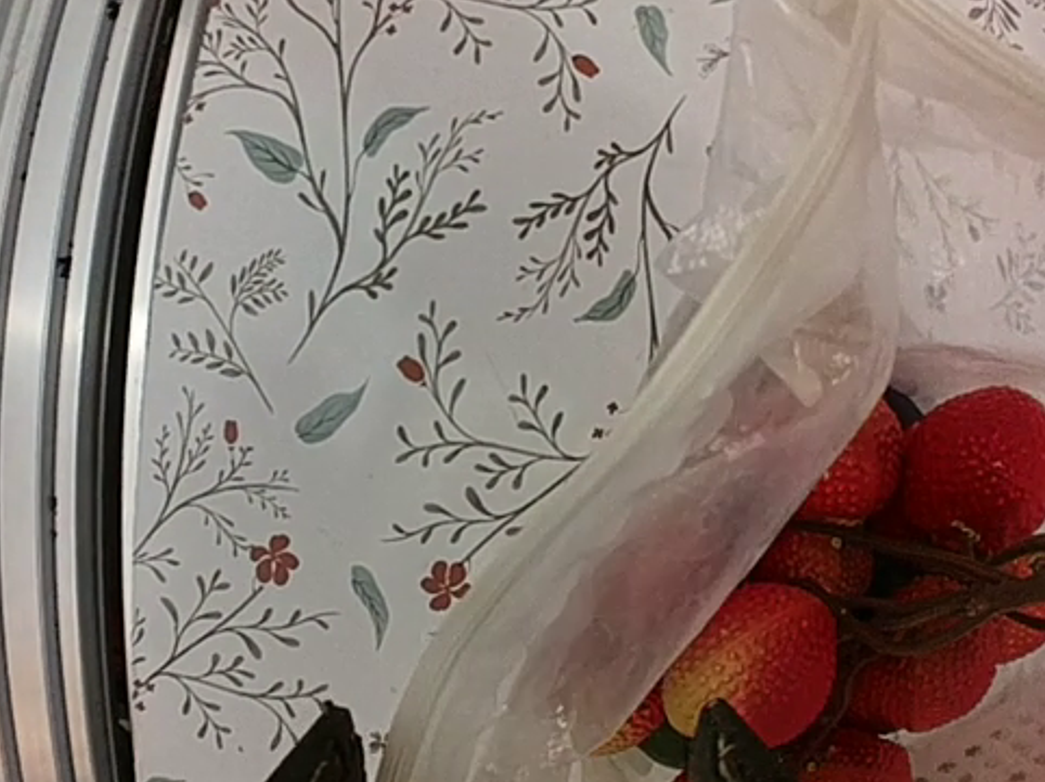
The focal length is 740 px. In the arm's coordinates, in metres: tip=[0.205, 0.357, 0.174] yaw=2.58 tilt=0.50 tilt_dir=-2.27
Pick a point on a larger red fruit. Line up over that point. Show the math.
Larger red fruit: at (764, 657)
Where the gripper would land: (487, 534)
Offset right in the image ≈ 0.048 m
Offset up in the image ≈ -0.004 m
Image right, in the arm's axes = (cos(yaw), sin(yaw)) = (cos(2.58), sin(2.58)) = (-0.846, 0.533)
Image up, in the arm's axes = (-sin(yaw), cos(yaw)) = (-0.533, -0.846)
Move = offset right × image right + offset up × image up = 0.048 × (-0.846, 0.533) + (-0.004) × (-0.533, -0.846) = (-0.038, 0.029) m
Goal = tip + move = (0.205, 0.357) + (-0.038, 0.029) = (0.167, 0.386) m
Length of the move = √((-0.038)² + 0.029²) = 0.048 m
Lined up before the move (within 0.02 m)? 0.048 ≥ 0.02, so no
